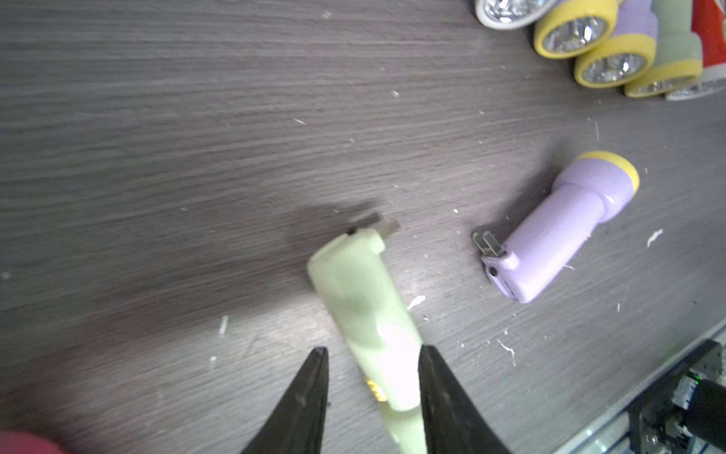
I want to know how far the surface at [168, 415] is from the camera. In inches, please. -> Approximately 4.7 inches.
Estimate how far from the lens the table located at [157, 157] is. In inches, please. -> Approximately 4.5 inches.
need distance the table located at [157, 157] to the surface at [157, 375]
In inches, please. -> Approximately 3.7 inches.
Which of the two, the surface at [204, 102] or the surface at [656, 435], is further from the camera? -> The surface at [656, 435].
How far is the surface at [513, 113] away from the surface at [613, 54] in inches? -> Approximately 3.3 inches.
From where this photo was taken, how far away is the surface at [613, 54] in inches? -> Approximately 7.3 inches.
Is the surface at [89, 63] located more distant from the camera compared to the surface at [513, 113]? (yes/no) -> No.
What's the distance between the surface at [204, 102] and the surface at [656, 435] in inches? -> Approximately 20.0 inches.
